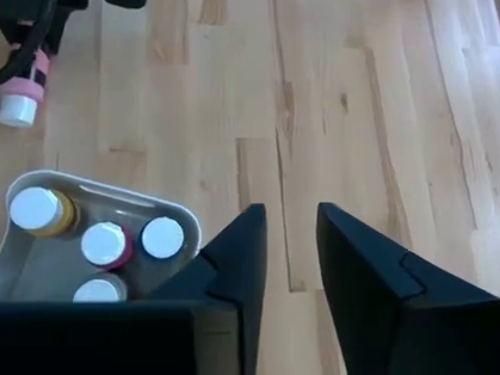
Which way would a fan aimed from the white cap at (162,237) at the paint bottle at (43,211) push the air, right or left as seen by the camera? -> left
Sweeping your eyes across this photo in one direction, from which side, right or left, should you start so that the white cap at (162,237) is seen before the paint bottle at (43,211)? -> right
